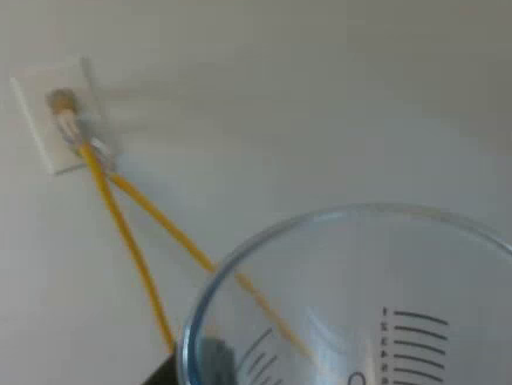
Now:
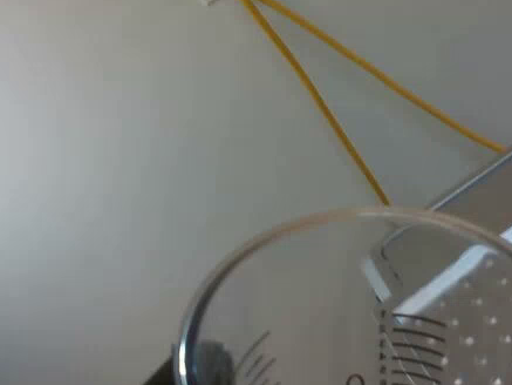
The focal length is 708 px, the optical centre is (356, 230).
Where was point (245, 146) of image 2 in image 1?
[51, 341]
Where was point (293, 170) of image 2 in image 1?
[103, 380]
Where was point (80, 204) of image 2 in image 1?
out of view
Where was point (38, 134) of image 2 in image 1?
out of view
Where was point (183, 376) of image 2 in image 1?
on the gripper
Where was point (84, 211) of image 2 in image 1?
out of view
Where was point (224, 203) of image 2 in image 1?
out of view
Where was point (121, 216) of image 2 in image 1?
out of view
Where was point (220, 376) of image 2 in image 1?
on the gripper
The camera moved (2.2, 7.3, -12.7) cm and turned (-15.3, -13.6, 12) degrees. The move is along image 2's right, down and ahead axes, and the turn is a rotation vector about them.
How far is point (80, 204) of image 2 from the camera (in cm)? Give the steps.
In image 1: out of view, so can't triangulate
Depth ≈ 108.0 cm
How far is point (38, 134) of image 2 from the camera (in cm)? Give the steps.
In image 1: out of view, so can't triangulate
Depth ≈ 101.5 cm
